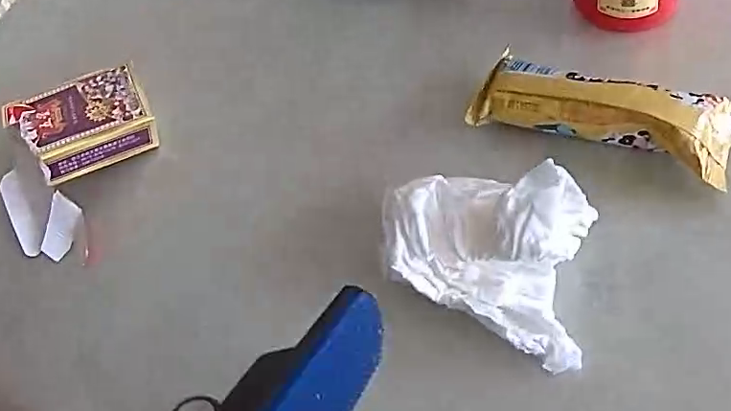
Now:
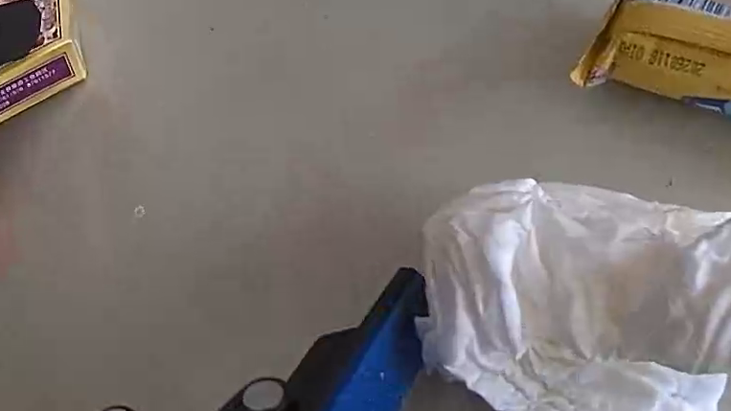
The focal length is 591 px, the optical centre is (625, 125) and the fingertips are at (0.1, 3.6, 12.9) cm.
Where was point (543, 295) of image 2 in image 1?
[440, 226]
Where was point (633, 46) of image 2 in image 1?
[499, 99]
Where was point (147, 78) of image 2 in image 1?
[197, 142]
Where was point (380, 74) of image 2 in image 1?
[353, 130]
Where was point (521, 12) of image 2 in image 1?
[437, 83]
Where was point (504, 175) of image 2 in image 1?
[425, 175]
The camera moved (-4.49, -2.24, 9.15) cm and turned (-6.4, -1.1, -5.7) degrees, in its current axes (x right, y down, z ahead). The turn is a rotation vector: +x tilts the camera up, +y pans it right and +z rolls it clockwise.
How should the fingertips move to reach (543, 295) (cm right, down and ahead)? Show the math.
Same point in image 1: (440, 226)
Lens distortion: small
Without the rotation = (440, 226) rotated by (6.4, 1.1, 5.7) degrees = (449, 141)
Disparity in y = 141 - 295 = -154 px
Pixels from centre = 141 - 125 = 16 px
Depth = (focal length × move down - pixels from centre × move ahead) / disparity = (591 × (-2.24) - 16 × 9.15) / (-154) = (-1323.84 - 146.4) / (-154) = -1470.24 / (-154) = 9.5 cm
Right of the camera = (x - centre x) × depth / focal length = (543 - 625) × 9.5 / 591 = -1.3 cm
Down from the camera = (y - centre y) × depth / focal length = (295 - 125) × 9.5 / 591 = 2.7 cm
Offset = (right, down, depth) - fingertips = (-1.3, 2.7, 9.5) - (0.1, 3.6, 12.9) = (-1.4, -0.9, -3.4) cm
Would closing now pinch that exact spot? maybe
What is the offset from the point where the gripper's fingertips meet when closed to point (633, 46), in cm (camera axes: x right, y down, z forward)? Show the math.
Same point in image 1: (499, 99)
Lens distortion: small
Without the rotation = (499, 99) rotated by (6.4, 1.1, 5.7) degrees = (516, 21)
Disparity in x = 516 - 633 = -117 px
Pixels from centre = 516 - 625 = -109 px
Depth = (focal length × move right - pixels from centre × move ahead) / disparity = (591 × (-4.49) - (-109) × 9.15) / (-117) = (-2653.59 - (-997.35)) / (-117) = -1656.24 / (-117) = 14.2 cm
Right of the camera = (x - centre x) × depth / focal length = (633 - 625) × 14.2 / 591 = 0.2 cm
Down from the camera = (y - centre y) × depth / focal length = (46 - 125) × 14.2 / 591 = -1.9 cm
Offset = (right, down, depth) - fingertips = (0.2, -1.9, 14.2) - (0.1, 3.6, 12.9) = (0.1, -5.5, 1.3) cm
Would closing now pinch that exact spot? no
